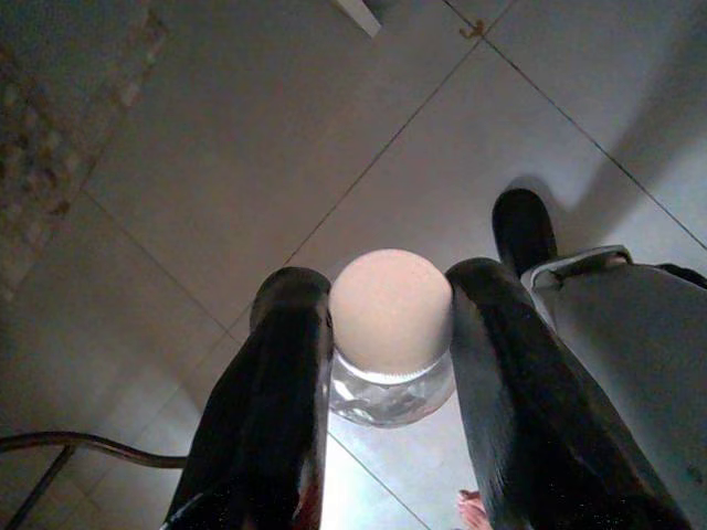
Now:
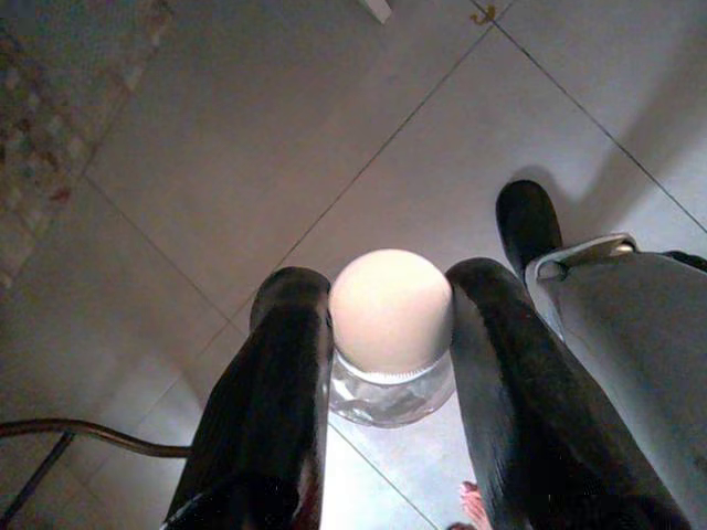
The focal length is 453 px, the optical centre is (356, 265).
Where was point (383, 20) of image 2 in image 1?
[373, 34]
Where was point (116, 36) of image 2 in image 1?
[112, 53]
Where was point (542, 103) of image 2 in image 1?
[533, 113]
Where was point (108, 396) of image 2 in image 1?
[109, 408]
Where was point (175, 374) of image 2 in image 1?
[174, 385]
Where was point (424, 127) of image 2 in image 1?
[417, 139]
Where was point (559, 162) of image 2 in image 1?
[551, 172]
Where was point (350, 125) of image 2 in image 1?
[344, 137]
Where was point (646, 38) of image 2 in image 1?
[634, 49]
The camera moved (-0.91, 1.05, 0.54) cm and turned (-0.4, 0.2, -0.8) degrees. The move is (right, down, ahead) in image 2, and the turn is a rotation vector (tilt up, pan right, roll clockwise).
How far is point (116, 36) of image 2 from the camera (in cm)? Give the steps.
Match in image 1: (112, 53)
Lens distortion: small
Corrected for the turn = (112, 53) rotated by (0.4, -0.2, 0.8) degrees = (112, 45)
Shift in y = 45 - 36 = 9 px, too small to triangulate
Depth by eye ≈ 68.0 cm
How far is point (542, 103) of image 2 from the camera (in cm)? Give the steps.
Match in image 1: (533, 113)
Lens distortion: small
Corrected for the turn = (533, 113) rotated by (0.4, -0.2, 0.8) degrees = (534, 112)
Shift in y = 112 - 103 = 9 px, too small to triangulate
Depth by eye ≈ 55.9 cm
